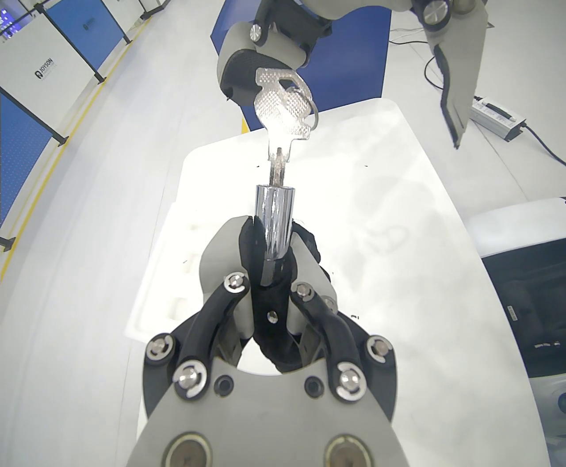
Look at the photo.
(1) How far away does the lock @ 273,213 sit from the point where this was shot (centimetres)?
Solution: The depth is 10.5 cm.
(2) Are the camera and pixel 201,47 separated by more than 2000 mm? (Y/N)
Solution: Y
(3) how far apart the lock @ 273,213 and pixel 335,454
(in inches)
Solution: Estimated: 3.4 in.
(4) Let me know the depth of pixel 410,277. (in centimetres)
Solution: Somewhere near 33.6 cm.
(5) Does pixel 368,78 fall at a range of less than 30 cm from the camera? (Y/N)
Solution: N
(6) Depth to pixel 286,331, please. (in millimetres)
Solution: 109 mm from the camera.
